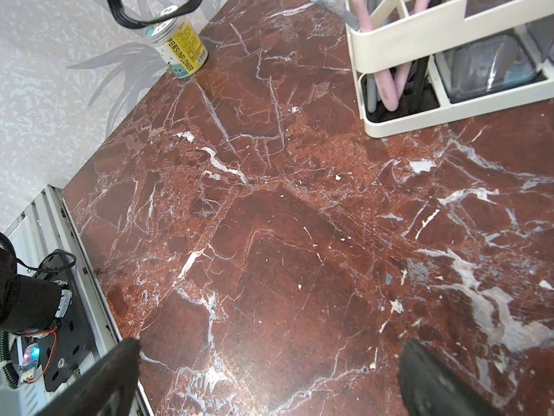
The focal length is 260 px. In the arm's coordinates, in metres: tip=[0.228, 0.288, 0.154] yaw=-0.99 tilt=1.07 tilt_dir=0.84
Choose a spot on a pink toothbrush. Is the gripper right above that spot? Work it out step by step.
Pink toothbrush: at (387, 90)
Going straight down, the gripper lands at: (344, 362)
Gap right in the image: about 0.080 m
Gap up in the image: about 0.209 m
Image right, in the arm's axes = (cos(yaw), sin(yaw)) = (cos(-0.99), sin(-0.99)) = (0.549, -0.836)
Image up, in the arm's axes = (-sin(yaw), cos(yaw)) = (0.836, 0.549)
Move = gap right * image right + gap up * image up = 0.080 * (0.549, -0.836) + 0.209 * (0.836, 0.549) = (0.219, 0.048) m
Goal = tip + move = (0.228, 0.288) + (0.219, 0.048) = (0.447, 0.336) m
Distance to move = sqrt(0.219^2 + 0.048^2) = 0.224 m
Lined up (within 0.02 m)? 0.224 >= 0.02, so no
